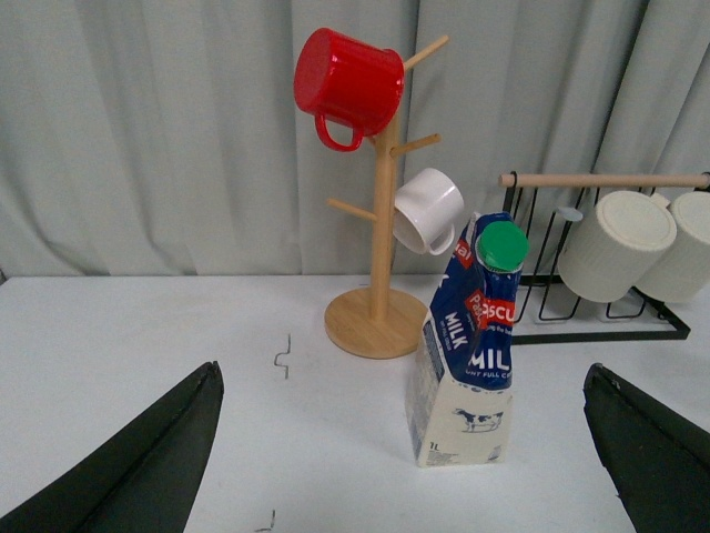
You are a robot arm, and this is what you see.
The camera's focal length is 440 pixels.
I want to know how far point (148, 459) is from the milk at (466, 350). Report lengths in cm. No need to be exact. ~26 cm.
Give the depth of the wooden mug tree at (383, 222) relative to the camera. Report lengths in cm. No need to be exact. ~44 cm.
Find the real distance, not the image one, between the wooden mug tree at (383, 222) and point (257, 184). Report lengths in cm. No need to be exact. ~17 cm.
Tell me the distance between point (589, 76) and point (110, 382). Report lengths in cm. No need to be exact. ~59 cm.
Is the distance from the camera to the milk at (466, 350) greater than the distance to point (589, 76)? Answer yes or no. No.
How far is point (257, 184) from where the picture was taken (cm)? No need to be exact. ~52 cm.
